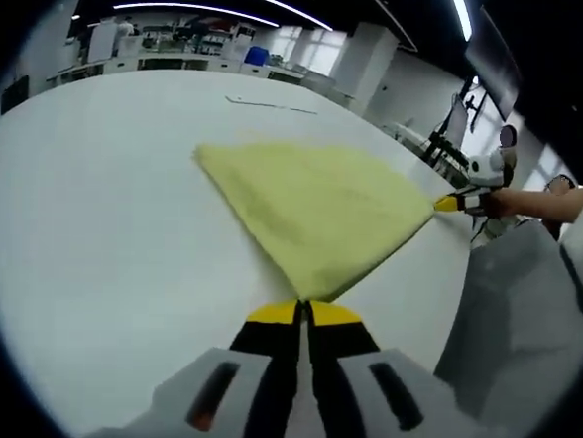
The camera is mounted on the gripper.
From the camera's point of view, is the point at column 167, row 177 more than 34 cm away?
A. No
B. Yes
A
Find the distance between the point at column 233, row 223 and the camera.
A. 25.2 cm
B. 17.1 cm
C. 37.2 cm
B
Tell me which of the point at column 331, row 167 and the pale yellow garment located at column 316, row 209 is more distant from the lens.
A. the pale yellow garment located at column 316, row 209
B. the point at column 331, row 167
B
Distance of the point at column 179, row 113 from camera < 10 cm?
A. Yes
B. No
B
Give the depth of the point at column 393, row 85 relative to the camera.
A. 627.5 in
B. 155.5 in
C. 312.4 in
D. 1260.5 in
B
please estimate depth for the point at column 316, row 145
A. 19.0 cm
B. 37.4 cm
B
